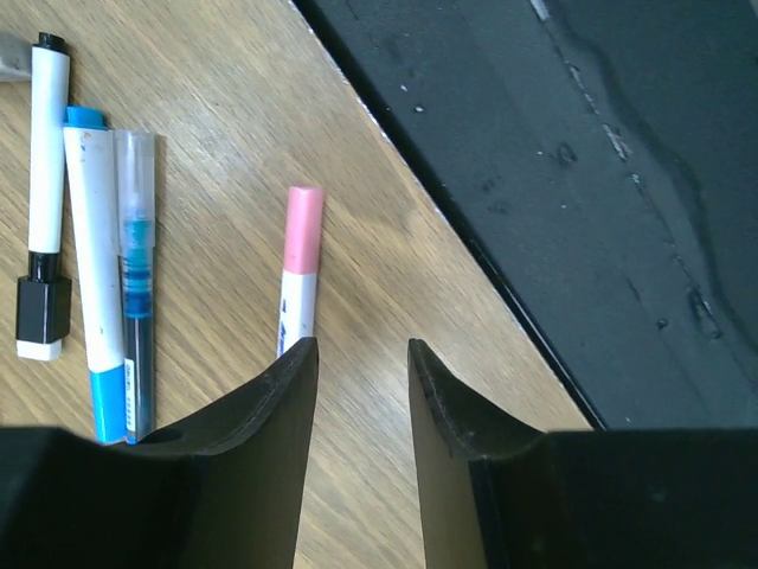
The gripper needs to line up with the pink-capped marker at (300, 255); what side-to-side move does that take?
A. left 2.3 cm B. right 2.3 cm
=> A
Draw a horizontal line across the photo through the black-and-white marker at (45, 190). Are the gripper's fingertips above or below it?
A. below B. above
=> A
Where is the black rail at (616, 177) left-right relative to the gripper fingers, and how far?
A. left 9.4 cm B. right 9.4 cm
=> B
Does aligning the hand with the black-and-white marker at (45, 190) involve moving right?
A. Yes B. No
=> B
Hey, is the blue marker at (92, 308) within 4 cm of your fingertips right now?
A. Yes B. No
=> B
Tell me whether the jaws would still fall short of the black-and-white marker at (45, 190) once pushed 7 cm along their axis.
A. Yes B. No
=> B
